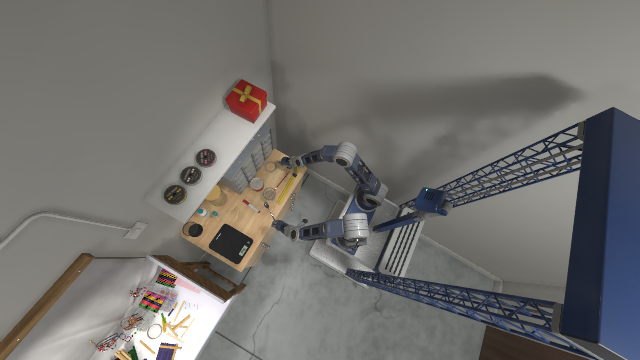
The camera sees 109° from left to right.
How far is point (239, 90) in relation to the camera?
1083 millimetres

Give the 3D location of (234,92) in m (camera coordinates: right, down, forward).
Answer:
(-0.396, -0.406, 1.077)

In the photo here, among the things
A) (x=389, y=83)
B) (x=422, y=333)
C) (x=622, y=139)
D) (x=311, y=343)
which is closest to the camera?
(x=622, y=139)

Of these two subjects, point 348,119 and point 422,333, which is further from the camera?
point 422,333

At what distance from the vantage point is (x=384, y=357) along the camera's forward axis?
206.0 cm

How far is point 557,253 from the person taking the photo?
1.509 m

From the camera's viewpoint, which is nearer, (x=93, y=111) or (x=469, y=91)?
(x=93, y=111)

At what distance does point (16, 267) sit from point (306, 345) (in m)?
1.944

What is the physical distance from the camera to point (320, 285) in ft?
7.125

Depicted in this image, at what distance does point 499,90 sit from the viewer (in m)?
0.852

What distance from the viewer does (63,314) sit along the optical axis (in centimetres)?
87.5

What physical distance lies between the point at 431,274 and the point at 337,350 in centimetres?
115.8

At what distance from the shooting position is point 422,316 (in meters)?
2.213

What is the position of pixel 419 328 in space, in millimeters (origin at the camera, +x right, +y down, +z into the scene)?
(932, 1391, 2176)

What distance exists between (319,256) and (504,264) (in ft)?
5.300

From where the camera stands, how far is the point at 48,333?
857mm

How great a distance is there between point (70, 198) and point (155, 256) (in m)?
0.701

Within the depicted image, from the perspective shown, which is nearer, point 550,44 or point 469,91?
point 550,44

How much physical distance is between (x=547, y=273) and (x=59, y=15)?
9.289ft

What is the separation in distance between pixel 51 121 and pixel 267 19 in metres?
0.917

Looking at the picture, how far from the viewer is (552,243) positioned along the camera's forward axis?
144.8 centimetres

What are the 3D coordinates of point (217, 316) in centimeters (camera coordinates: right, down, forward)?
(-59.8, 79.7, 135.6)

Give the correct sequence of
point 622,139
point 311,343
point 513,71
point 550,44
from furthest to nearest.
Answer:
1. point 311,343
2. point 513,71
3. point 550,44
4. point 622,139
